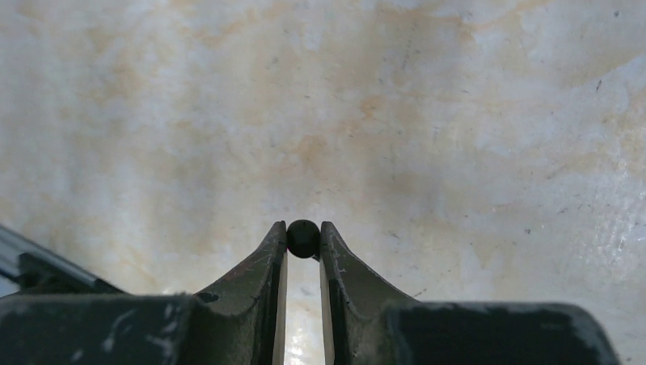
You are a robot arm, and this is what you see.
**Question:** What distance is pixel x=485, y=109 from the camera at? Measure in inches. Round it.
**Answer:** 7

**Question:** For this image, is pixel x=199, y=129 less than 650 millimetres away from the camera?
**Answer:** Yes.

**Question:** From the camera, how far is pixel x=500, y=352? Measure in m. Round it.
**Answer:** 0.03

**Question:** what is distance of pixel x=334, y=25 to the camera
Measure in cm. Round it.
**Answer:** 20

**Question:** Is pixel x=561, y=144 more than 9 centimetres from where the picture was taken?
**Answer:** Yes.

